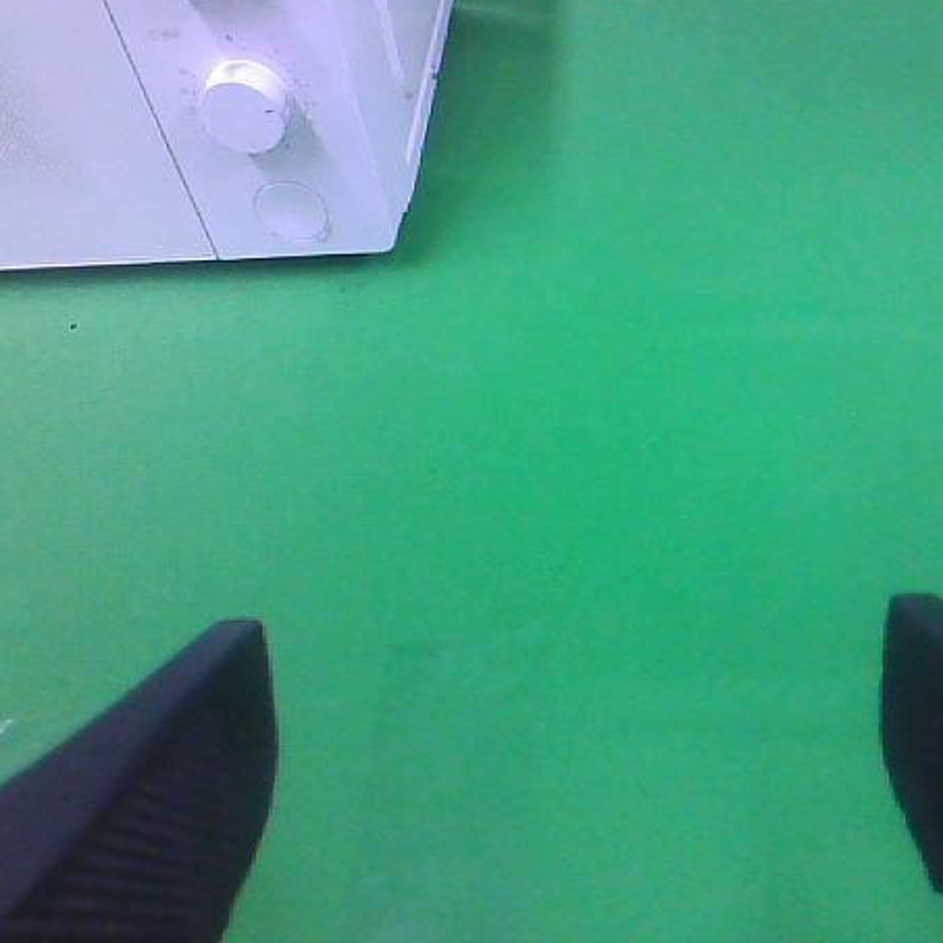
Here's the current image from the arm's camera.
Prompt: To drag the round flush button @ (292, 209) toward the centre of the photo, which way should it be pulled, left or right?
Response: right

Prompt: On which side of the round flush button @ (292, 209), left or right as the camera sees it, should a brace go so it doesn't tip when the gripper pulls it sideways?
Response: right

